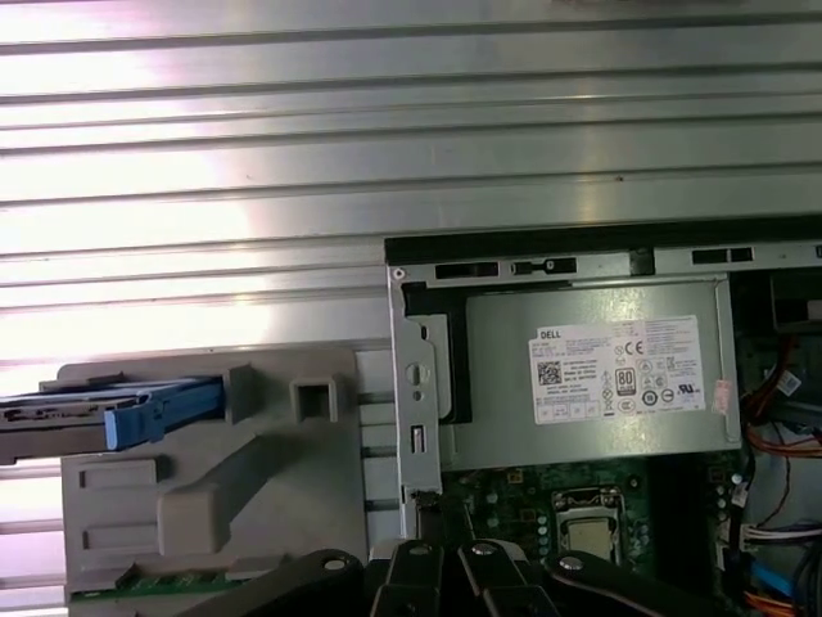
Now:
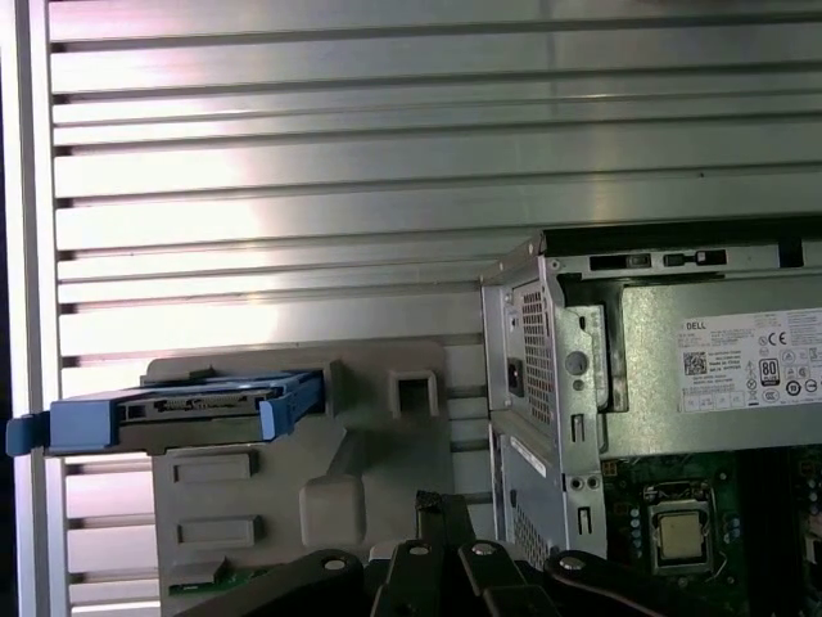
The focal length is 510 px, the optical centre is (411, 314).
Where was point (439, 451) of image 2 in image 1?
[348, 457]
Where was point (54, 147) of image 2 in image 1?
out of view
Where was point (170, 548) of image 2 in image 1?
[75, 554]
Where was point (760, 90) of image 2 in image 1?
[678, 94]
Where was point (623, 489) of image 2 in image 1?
[532, 495]
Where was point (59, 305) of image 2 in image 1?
out of view
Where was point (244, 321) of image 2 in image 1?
[156, 327]
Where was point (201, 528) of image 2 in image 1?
[107, 534]
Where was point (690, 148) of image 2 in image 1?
[607, 152]
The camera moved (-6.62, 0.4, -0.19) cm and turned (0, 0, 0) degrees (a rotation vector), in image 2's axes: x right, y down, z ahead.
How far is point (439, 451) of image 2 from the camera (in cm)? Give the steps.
Same point in image 1: (348, 457)
Lens distortion: small
With the camera's turn undone = (348, 457) rotated by (0, 0, 0) degrees = (348, 457)
Disparity in x = 348 − 439 = -91 px
Pixels from centre = 348 − 411 = -63 px
Depth = (focal length × move right − pixels from centre × move ahead) / disparity = (510 × (-6.62) − (-63) × (-0.19)) / (-91) = (-3376.2 − 11.97) / (-91) = -3388.17 / (-91) = 37.2 cm
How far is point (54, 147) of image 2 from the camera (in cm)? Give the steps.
Same point in image 1: out of view, so can't triangulate
Depth ≈ 38.2 cm
